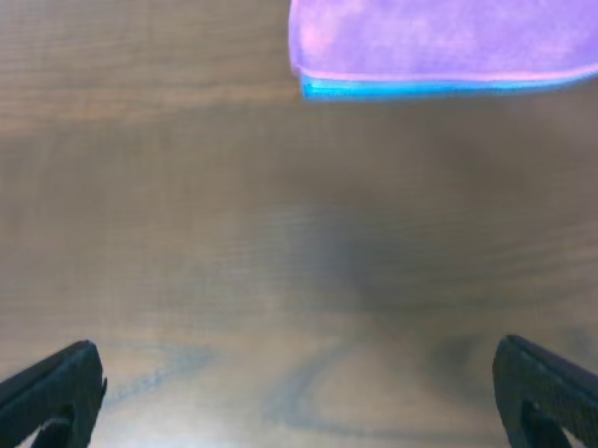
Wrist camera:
The gripper is lined up with the purple fabric near <360, 39> once it moves 0.05 metres right and 0.07 metres up.
The approach-axis offset between the TCP and the purple fabric near <360, 39> is 0.27 metres.
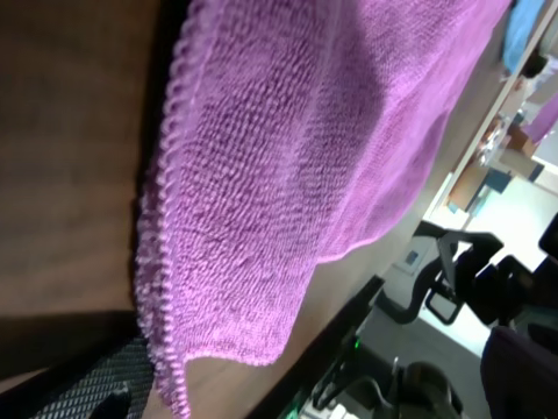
The gripper is lined up with the purple fabric near <315, 87> once it moves 0.00 metres right and 0.06 metres up.
